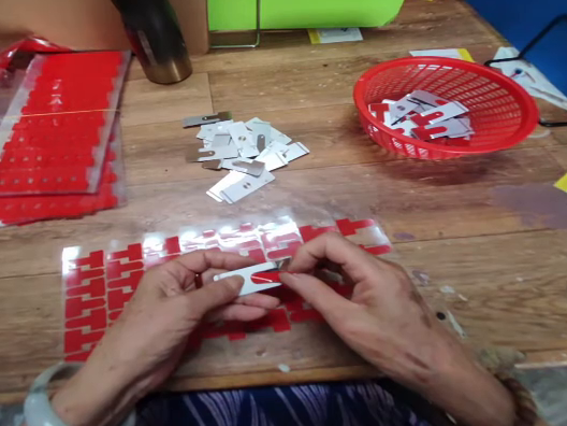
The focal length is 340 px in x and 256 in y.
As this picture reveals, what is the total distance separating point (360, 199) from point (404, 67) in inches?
8.57

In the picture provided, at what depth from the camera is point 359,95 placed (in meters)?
0.355

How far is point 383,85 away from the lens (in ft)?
1.342

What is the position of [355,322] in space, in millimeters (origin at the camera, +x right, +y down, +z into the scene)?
(39, 81, 234)

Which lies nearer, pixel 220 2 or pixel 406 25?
pixel 220 2

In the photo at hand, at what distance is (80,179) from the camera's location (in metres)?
0.350

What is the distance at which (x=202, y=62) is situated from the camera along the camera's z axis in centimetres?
45.1

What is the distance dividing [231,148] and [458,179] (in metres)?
0.252

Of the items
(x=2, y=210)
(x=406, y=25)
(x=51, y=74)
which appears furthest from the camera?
(x=406, y=25)

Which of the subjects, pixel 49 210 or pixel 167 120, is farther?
pixel 167 120

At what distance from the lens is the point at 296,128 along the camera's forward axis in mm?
414

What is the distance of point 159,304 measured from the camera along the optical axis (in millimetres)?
223

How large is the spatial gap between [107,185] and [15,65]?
378mm

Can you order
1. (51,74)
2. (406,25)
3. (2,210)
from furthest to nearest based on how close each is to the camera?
(406,25) → (51,74) → (2,210)

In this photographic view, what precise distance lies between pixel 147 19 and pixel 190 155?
0.706 feet

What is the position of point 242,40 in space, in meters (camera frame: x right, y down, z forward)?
(-0.058, -0.357, 0.468)

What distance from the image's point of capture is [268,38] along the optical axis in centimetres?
48.4

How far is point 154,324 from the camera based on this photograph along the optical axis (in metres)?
0.212

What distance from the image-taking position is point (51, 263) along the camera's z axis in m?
0.331

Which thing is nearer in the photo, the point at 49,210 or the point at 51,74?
the point at 49,210

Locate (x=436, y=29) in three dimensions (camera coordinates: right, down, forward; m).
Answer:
(0.242, -0.376, 0.508)

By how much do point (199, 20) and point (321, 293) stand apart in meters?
0.459

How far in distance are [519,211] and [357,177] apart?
15.8 centimetres
